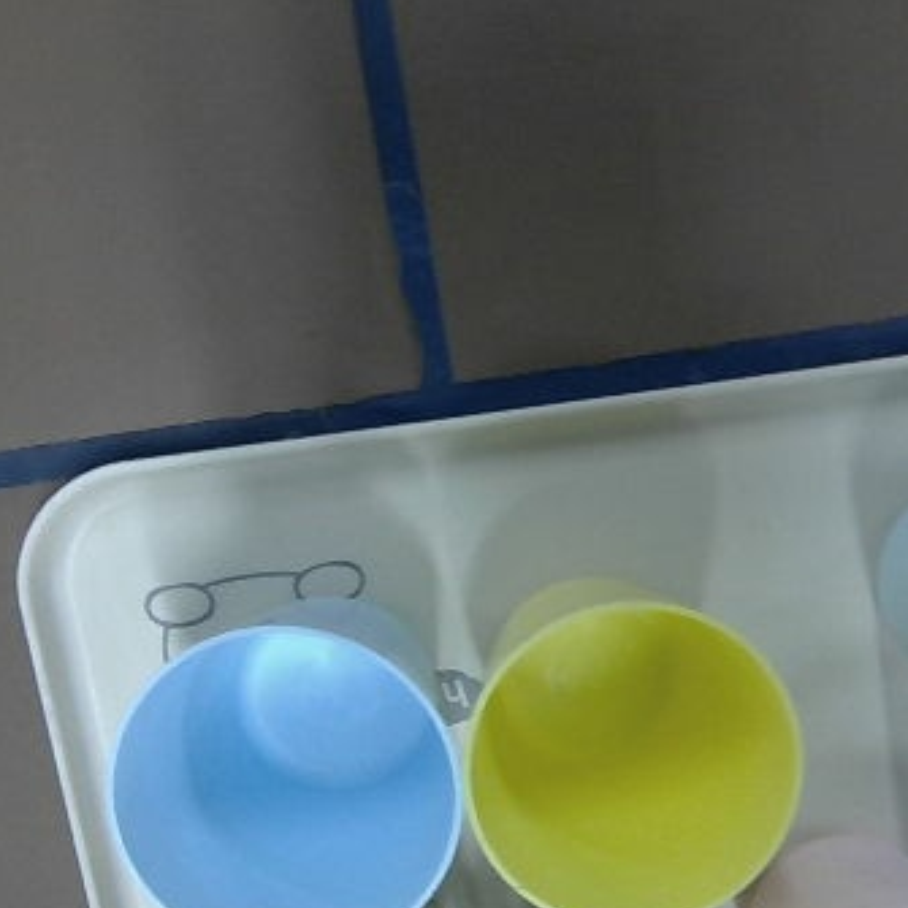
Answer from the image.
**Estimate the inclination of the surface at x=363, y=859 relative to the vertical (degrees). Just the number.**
7

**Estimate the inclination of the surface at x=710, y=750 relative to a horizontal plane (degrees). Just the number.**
76

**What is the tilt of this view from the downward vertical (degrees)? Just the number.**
5

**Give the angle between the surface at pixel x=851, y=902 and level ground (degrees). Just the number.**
81

